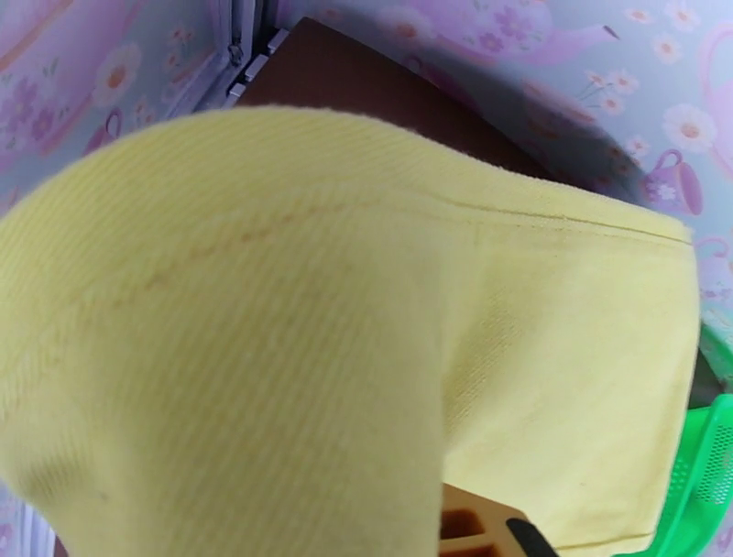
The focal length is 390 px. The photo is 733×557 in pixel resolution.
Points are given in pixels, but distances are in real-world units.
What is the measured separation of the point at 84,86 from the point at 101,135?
4.4 centimetres

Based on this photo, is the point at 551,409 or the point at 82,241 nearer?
the point at 82,241

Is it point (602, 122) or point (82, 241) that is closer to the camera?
point (82, 241)

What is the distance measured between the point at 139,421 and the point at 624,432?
0.226m

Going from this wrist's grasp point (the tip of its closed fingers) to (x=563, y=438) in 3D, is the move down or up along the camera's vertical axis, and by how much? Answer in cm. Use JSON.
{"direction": "down", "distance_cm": 2.2}

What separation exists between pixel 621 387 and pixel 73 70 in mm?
304

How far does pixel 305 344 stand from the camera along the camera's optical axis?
2.13 inches

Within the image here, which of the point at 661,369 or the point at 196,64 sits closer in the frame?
the point at 661,369

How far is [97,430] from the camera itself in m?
0.048

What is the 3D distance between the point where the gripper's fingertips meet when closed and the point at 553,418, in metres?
0.103

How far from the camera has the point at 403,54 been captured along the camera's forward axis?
224mm

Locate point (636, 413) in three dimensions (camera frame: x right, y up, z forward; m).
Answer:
(0.161, -0.070, 0.159)

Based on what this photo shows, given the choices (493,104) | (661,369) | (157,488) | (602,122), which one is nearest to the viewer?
(157,488)

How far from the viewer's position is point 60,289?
0.162ft

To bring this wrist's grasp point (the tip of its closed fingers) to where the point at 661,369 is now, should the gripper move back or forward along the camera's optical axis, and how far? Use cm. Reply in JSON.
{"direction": "forward", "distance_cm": 6.3}

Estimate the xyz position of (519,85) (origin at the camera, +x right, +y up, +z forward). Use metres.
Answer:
(0.107, 0.127, 0.197)

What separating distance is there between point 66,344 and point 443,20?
0.766 feet

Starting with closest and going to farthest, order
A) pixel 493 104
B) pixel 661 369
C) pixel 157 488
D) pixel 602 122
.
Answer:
pixel 157 488 → pixel 661 369 → pixel 602 122 → pixel 493 104

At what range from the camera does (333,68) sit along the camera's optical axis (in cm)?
22.5

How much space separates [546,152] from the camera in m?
0.241

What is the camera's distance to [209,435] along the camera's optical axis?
0.046 metres

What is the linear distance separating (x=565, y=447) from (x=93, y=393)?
0.618 feet

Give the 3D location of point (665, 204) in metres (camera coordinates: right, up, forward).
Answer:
(0.233, 0.062, 0.201)

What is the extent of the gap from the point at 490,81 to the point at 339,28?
0.111m

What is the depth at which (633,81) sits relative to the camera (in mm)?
137

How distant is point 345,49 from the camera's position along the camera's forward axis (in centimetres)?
22.8

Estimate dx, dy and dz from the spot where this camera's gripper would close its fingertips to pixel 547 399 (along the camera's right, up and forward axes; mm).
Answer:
(79, 3, 48)
